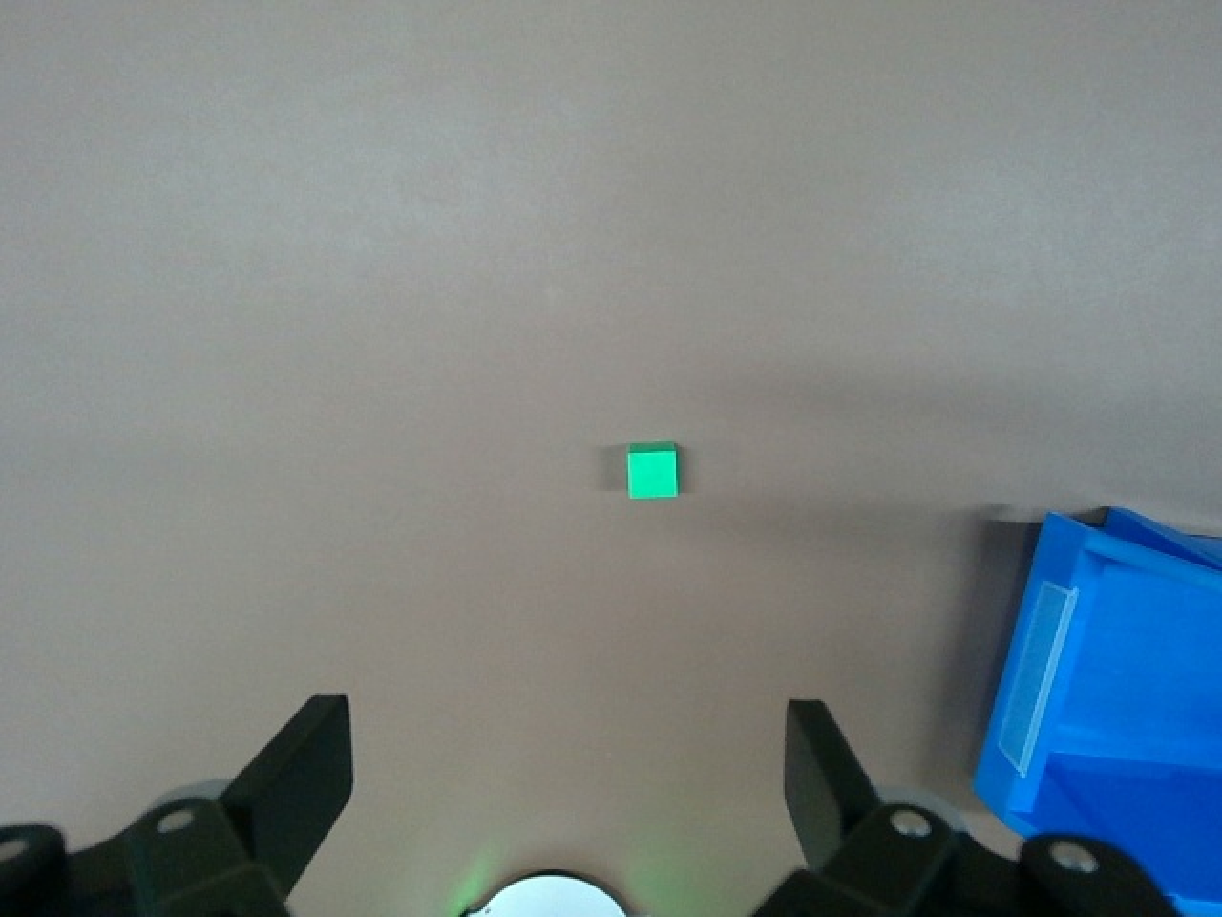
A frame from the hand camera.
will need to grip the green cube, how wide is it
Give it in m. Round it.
0.04 meters
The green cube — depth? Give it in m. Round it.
0.52 meters
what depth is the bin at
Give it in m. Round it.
0.57 meters
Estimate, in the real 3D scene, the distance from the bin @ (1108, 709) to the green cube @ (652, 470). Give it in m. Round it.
0.40 meters
